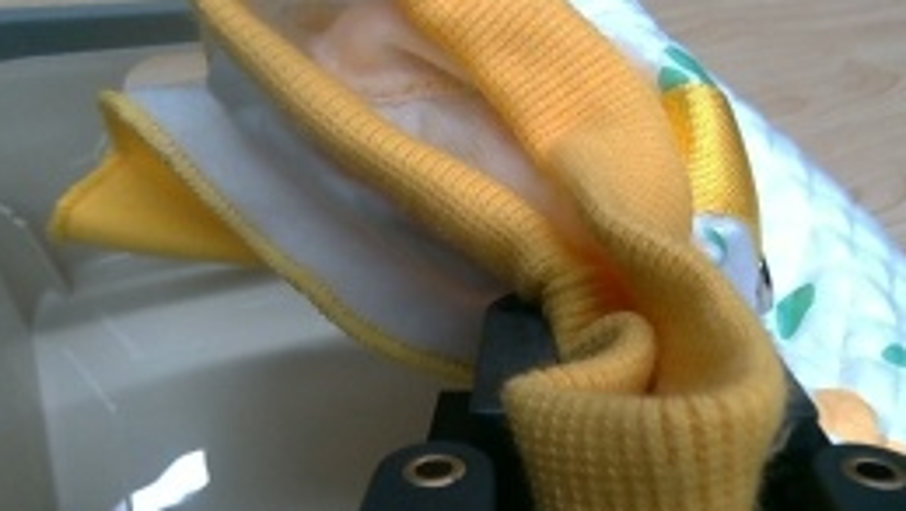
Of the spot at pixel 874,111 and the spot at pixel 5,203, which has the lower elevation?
The spot at pixel 874,111
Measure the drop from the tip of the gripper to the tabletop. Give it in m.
0.127 meters
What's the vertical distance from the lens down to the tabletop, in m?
0.223 meters
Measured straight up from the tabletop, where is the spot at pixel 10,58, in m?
0.079 meters
